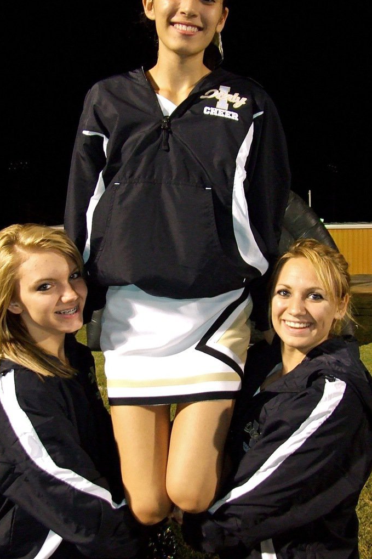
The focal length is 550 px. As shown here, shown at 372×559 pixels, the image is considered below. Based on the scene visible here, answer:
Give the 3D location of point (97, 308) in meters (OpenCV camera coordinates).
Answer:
(-0.32, 0.10, 1.97)

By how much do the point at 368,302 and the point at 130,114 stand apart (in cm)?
1197

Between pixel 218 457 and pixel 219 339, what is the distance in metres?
0.37

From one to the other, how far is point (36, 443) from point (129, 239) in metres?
0.66

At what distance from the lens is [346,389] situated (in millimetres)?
1581

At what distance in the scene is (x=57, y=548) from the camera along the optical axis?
61.9 inches

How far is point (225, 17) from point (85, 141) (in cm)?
71

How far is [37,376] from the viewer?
63.6 inches

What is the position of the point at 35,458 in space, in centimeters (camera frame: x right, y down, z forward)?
(-41, 49, 151)

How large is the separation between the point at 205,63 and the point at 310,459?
4.90 ft

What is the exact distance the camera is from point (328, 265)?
182 centimetres

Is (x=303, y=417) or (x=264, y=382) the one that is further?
(x=264, y=382)

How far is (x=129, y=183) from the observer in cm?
176

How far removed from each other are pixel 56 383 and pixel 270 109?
1.18 metres

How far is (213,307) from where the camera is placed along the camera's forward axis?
5.95ft

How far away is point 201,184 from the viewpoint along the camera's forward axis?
175cm

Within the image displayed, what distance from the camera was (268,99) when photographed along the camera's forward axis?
1.94 meters

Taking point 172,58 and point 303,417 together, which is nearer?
point 303,417

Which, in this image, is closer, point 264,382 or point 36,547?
point 36,547

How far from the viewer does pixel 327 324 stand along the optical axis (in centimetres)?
181

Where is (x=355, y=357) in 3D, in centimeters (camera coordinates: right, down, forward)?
(52, 24, 170)
